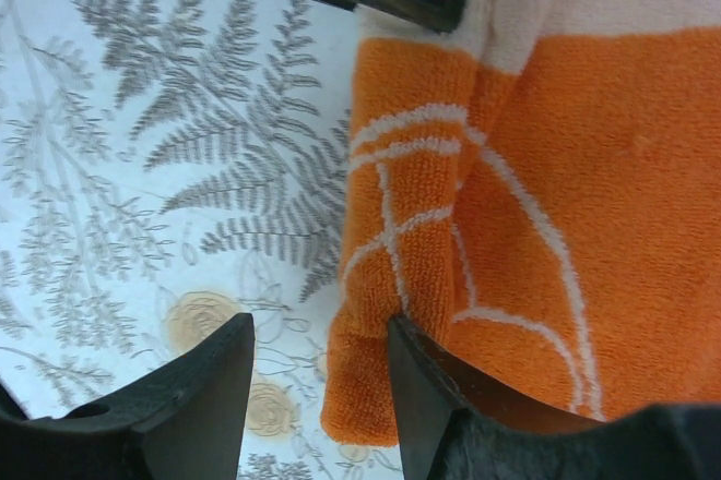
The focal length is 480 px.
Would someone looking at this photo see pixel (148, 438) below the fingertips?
Yes.
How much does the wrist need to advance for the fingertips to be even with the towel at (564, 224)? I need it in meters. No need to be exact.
I'd say 0.03 meters.
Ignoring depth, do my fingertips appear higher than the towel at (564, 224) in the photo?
No.
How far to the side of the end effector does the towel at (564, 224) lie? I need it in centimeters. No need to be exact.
8 centimeters to the right.
